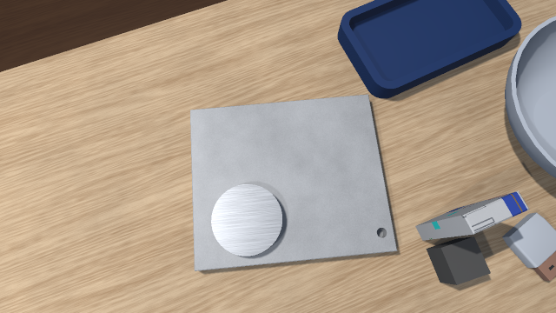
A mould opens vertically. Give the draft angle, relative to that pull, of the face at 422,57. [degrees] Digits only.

90

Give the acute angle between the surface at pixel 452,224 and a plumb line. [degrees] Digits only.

0

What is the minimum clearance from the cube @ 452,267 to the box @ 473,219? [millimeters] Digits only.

6

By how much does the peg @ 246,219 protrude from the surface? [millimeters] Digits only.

7

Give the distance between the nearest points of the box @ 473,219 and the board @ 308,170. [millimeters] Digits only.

20

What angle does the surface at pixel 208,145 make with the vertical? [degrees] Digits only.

90

